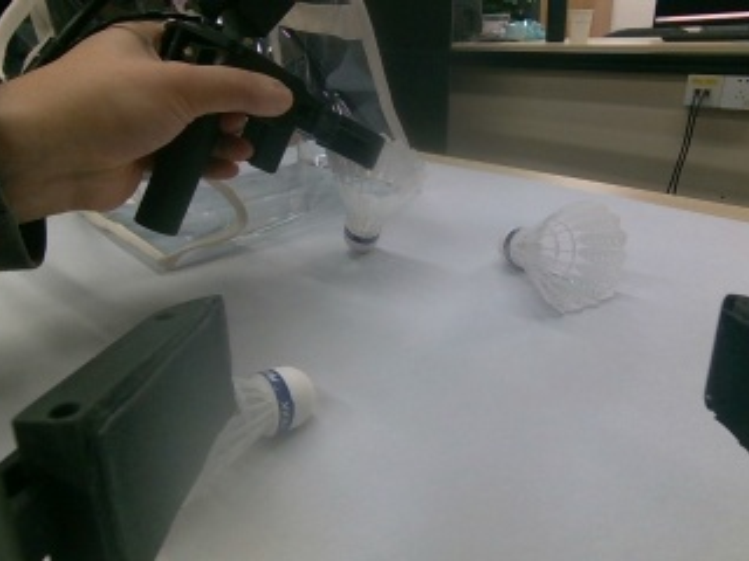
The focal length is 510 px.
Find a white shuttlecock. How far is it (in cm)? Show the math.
Location: (574, 258)
Endpoints: (532, 277), (625, 234)
Size in the image = sqrt((625 - 532)^2 + (277 - 234)^2) = 102 px
Physical size ≈ 6.1 cm
Depth = focal length * physical size / size in the image = 510 * 6.1 / 102 = 30.5 cm
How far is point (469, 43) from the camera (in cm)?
177.3
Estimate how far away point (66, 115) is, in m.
0.21
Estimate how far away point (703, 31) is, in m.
1.41
